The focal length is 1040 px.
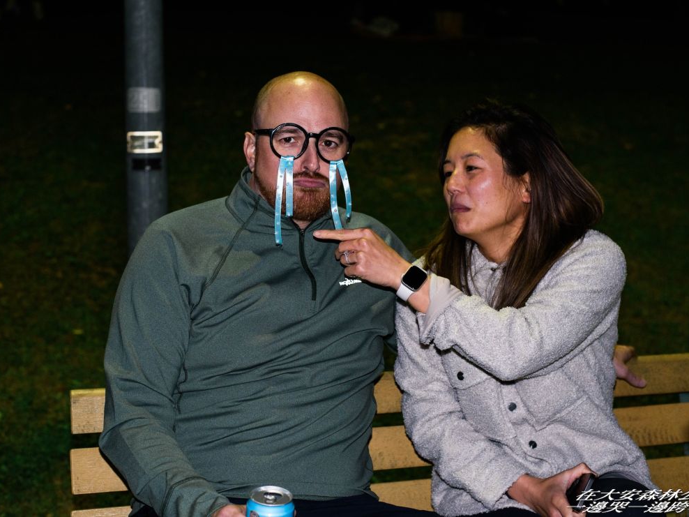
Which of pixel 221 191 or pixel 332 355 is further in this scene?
pixel 221 191

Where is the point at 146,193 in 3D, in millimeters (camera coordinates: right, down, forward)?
(-846, -277, 4431)

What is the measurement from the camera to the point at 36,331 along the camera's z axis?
7.43m

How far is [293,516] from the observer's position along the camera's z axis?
2867 millimetres

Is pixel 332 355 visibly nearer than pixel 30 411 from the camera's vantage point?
Yes

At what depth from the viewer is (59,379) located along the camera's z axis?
6.71m

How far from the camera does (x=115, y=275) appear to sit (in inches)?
338

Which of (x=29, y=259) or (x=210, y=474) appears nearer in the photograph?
(x=210, y=474)

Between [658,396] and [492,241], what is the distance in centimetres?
449

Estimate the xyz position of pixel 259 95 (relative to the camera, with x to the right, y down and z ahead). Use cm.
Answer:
(-34, -65, 415)

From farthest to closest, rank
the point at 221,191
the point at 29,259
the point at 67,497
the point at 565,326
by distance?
the point at 221,191, the point at 29,259, the point at 67,497, the point at 565,326

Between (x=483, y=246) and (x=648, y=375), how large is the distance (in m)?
1.18

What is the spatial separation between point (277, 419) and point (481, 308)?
33.6 inches

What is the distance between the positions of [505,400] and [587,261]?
60 cm

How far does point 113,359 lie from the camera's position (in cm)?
366

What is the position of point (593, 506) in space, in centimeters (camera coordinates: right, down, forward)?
(87, 87, 364)

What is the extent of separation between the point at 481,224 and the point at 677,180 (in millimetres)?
8692

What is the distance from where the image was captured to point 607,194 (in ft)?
37.2

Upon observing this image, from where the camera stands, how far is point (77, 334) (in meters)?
7.43

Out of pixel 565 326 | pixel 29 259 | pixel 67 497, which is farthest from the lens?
pixel 29 259

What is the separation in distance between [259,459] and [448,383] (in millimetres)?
799

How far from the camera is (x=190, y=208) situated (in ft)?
13.2

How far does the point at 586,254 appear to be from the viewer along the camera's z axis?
3881 millimetres
